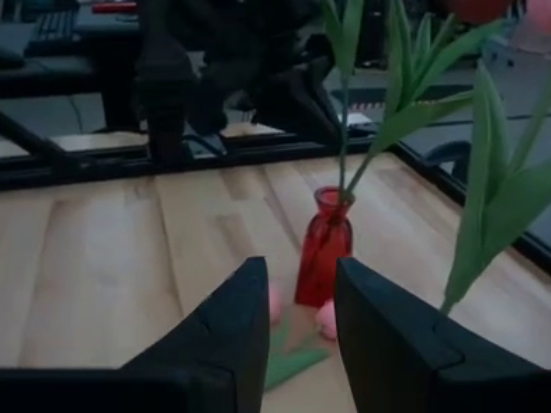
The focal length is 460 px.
is point (194, 239) further away than 100cm from cam
Write 1 for yes and 0 for no. -> 0
is point (167, 356) further away than 10cm from cam
Write 1 for yes and 0 for no. -> 0
is point (293, 409) further away than 20cm from cam
Write 1 for yes and 0 for no. -> 1
is point (101, 312) further away than 30cm from cam
Write 1 for yes and 0 for no. -> 1
is point (106, 273) further away than 19cm from cam
Write 1 for yes and 0 for no. -> 1
